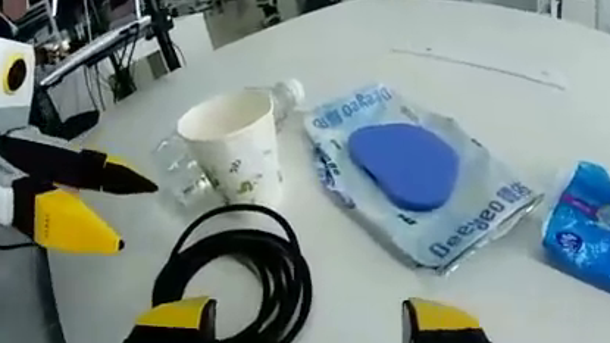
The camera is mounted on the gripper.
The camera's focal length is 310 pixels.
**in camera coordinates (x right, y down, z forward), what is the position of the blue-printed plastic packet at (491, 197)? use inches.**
(4.8, 0.8, 7.0)

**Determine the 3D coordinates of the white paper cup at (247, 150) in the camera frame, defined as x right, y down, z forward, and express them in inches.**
(-1.4, -0.4, 7.6)

